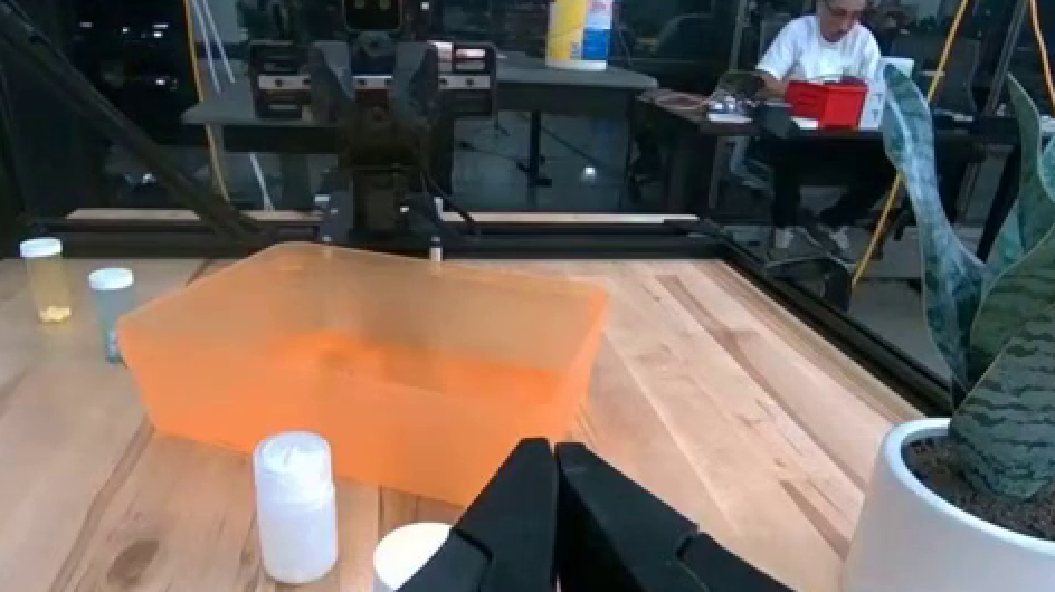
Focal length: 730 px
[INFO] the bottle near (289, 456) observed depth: 0.30 metres
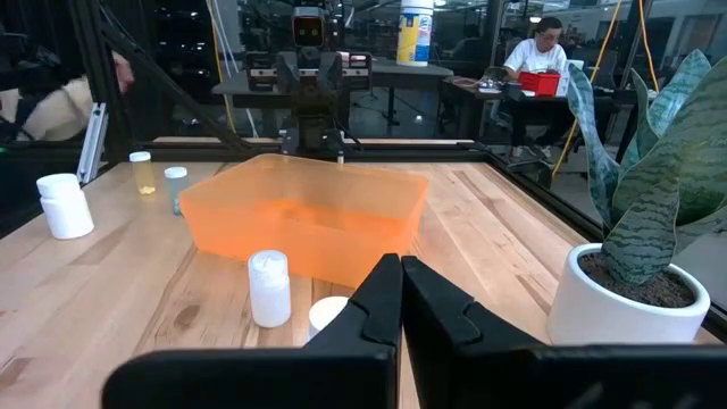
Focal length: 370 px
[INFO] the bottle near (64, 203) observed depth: 0.41 metres
